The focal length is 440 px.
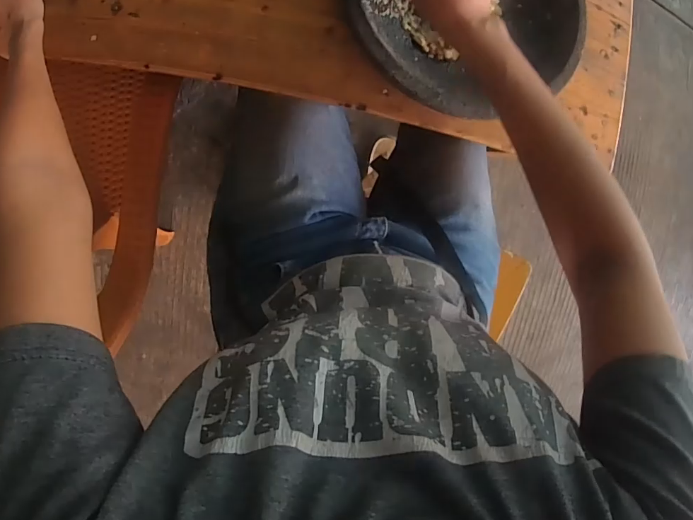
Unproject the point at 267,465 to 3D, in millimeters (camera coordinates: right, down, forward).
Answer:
(-34, 90, 173)

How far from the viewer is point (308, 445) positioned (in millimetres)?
191

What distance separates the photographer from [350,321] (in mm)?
260

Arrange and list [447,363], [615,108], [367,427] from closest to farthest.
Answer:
[367,427]
[447,363]
[615,108]

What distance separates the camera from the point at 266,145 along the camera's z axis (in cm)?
48.1

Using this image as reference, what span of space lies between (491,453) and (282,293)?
0.897ft

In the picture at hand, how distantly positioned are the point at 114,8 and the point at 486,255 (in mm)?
516

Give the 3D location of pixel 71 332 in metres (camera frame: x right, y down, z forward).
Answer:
(-0.132, 0.038, 0.178)

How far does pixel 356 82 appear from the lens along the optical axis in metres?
0.39

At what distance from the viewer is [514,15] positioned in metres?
0.37

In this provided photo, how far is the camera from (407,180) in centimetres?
55.3

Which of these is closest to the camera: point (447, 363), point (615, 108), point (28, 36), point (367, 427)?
point (367, 427)

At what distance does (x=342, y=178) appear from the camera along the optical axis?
0.49 meters

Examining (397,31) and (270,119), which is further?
(270,119)

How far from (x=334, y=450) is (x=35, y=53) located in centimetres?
38.1

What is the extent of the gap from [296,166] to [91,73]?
449 mm

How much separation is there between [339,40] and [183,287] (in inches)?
30.22

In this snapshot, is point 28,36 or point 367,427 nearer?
point 367,427

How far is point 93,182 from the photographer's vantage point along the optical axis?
66.7 cm

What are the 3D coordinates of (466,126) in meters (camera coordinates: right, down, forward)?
(0.123, -0.135, 0.417)

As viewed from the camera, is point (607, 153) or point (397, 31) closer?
point (397, 31)

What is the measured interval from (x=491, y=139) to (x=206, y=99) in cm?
69.9

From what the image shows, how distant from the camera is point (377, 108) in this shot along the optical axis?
1.307 ft
